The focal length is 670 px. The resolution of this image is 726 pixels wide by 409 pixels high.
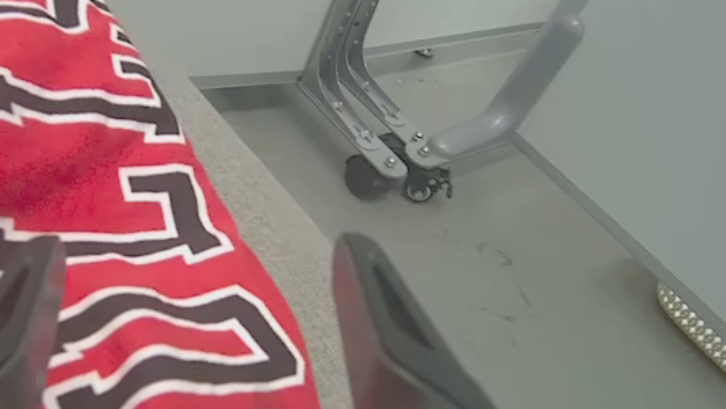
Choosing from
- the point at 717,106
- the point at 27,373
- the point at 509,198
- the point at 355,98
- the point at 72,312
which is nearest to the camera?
the point at 27,373

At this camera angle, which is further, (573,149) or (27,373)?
(573,149)

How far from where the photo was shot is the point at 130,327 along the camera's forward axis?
0.115 meters

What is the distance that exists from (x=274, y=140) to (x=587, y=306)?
44.4cm

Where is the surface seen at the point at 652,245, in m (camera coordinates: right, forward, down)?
(0.302, 0.824, 0.044)

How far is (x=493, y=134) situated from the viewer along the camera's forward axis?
0.911 m

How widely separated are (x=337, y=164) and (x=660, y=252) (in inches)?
14.79

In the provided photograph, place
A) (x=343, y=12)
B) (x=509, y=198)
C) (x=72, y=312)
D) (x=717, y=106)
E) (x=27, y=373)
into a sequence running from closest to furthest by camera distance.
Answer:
1. (x=27, y=373)
2. (x=72, y=312)
3. (x=717, y=106)
4. (x=343, y=12)
5. (x=509, y=198)

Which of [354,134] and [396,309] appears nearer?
[396,309]

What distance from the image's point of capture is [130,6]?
68.6cm

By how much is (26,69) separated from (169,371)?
2.72 inches

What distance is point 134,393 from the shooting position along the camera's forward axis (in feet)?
0.348

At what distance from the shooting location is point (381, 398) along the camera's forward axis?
8.7 cm

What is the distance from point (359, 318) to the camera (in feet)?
0.309

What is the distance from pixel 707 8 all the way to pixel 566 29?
13.5cm

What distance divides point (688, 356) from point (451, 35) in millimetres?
537

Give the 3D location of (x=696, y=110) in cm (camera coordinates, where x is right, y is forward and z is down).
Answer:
(32.2, 76.4, -9.5)

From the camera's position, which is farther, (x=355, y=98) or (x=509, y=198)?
(x=509, y=198)

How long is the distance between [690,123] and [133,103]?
72.8cm

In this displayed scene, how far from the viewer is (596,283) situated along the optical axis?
0.973 m

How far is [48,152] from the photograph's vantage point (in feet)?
0.399

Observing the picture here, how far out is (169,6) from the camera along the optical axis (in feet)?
2.355

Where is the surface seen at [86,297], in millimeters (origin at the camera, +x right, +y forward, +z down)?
(-51, 116, 17)
